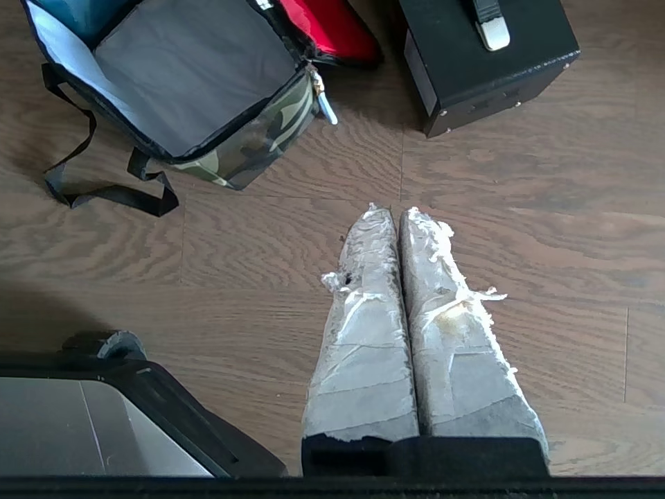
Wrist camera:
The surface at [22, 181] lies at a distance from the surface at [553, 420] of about 82.1 centimetres.
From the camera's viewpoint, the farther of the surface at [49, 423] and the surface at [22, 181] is the surface at [22, 181].
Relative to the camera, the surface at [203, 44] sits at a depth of 64.0 centimetres.
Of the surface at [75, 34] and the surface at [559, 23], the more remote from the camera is the surface at [75, 34].
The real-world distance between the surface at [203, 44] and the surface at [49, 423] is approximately 51.1 centimetres.
